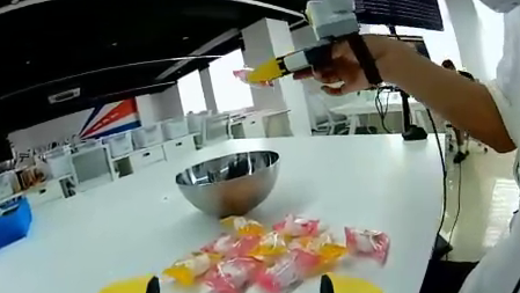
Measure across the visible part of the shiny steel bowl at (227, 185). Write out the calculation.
Physical span ~ 15.6 cm
Edge pixels: (187, 198), (277, 172)
Apparent span = sqrt((277 - 187)**2 + (198 - 172)**2) = 94 px
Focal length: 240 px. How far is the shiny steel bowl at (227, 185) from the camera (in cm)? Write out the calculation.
Distance from the camera = focal length * physical span / apparent span = 240 * 15.6 / 94 = 39.8 cm
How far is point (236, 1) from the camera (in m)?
3.316
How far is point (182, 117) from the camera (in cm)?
284.3
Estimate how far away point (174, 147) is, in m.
2.670
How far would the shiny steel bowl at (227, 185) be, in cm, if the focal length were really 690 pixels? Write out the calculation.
Distance from the camera = focal length * physical span / apparent span = 690 * 15.6 / 94 = 114.5 cm
